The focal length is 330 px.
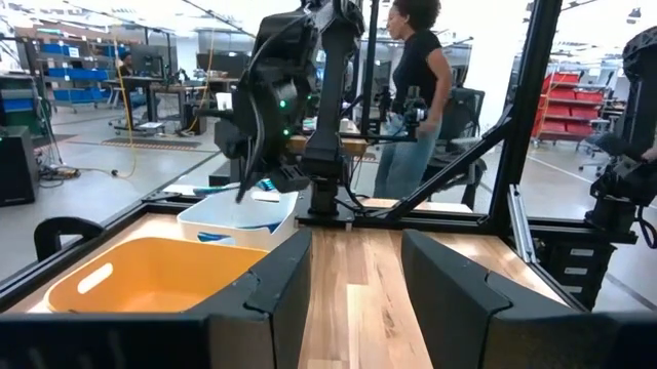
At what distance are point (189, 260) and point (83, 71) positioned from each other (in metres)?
5.69

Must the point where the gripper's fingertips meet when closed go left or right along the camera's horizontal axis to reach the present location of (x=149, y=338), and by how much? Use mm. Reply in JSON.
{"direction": "left", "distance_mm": 29}

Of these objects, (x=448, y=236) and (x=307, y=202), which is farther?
(x=307, y=202)

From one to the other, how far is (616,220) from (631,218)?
0.03 metres

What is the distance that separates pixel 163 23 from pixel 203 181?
9.474 ft

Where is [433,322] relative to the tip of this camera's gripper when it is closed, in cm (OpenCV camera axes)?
(1.6, 1.5, -2.7)

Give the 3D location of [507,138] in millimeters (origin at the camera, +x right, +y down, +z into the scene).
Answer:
(336, -92, 627)

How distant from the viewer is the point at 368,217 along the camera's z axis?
686mm

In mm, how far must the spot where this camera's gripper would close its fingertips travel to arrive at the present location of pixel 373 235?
555

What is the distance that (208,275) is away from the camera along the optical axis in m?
0.42

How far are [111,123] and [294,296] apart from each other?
6.26m

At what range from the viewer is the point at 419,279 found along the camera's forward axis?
90 mm

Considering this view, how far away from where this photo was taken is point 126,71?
4802mm

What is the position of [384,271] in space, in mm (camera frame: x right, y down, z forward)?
(86, 134, 532)

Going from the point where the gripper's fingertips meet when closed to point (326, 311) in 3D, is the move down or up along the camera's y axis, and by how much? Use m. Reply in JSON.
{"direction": "down", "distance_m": 0.142}

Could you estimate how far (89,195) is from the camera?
2.98m

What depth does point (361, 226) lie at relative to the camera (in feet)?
2.25

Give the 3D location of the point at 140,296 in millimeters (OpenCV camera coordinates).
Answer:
(-240, 138, 416)

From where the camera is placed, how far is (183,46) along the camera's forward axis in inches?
191.28

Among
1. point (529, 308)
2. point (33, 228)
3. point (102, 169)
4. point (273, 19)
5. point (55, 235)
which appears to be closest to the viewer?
point (529, 308)

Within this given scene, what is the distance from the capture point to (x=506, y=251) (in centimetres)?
62.1

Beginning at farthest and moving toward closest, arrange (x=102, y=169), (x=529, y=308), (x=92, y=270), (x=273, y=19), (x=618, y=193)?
(x=102, y=169) > (x=618, y=193) > (x=273, y=19) > (x=92, y=270) > (x=529, y=308)

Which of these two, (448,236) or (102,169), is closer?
(448,236)

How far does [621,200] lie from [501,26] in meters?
3.98

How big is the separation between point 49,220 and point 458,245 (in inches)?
27.63

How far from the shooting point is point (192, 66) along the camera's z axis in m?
4.93

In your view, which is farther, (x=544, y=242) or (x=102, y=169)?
(x=102, y=169)
